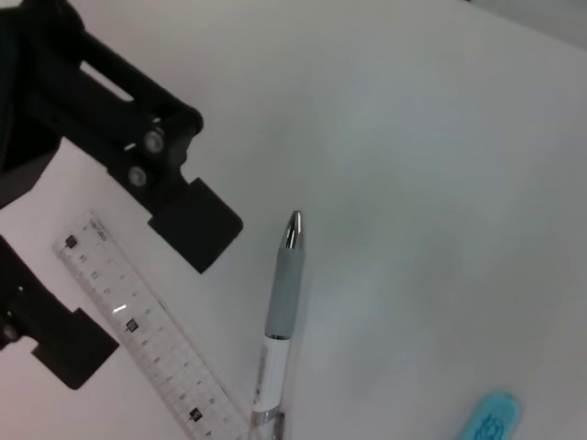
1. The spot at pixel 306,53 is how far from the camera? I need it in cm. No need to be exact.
24
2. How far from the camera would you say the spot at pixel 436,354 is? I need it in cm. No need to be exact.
24
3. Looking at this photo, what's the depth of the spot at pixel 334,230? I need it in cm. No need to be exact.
25
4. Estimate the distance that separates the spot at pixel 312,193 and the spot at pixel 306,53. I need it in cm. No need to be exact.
6
